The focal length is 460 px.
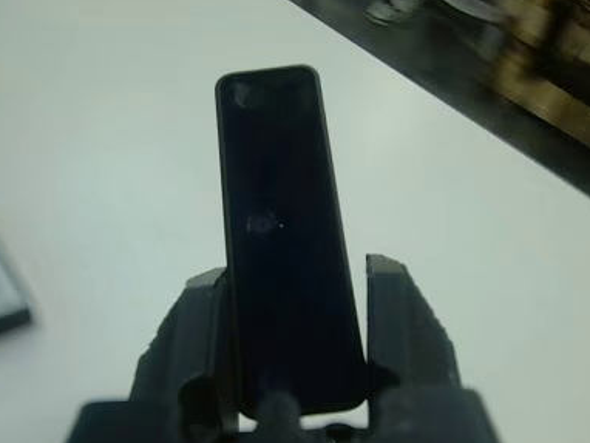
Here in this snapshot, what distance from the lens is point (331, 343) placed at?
9.5 centimetres

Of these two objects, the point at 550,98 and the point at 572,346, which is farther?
the point at 550,98

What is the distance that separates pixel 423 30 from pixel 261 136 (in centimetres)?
422.0

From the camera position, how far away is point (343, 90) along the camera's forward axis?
2.003ft

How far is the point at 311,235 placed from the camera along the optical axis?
0.106 meters

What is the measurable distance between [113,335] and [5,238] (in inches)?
4.22

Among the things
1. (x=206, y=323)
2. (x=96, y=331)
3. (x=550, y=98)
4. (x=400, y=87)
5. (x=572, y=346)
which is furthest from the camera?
(x=550, y=98)

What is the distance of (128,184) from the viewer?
37.4 cm

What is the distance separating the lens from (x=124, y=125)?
437 millimetres

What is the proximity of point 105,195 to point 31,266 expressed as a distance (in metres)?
0.086

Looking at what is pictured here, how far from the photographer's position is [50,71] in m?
0.482

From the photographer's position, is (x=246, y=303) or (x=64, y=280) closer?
(x=246, y=303)

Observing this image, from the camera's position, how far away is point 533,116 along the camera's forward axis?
3093 millimetres

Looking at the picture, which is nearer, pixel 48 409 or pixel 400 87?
pixel 48 409

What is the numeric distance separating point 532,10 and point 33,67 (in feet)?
11.071

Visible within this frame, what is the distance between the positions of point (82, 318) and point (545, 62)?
3.251 meters

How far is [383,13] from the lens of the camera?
3891mm

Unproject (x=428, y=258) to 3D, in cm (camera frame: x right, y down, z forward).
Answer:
(11.3, 3.2, 38.9)

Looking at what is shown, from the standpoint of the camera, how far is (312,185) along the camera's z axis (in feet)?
0.368

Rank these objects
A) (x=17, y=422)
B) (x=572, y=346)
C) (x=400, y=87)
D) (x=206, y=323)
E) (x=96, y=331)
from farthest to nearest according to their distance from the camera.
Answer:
(x=400, y=87)
(x=572, y=346)
(x=96, y=331)
(x=17, y=422)
(x=206, y=323)

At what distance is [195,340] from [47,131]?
38.7cm

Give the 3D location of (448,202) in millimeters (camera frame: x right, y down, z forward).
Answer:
(152, -17, 462)

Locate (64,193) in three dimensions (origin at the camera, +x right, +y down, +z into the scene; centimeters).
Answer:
(-17.3, -2.0, 34.9)
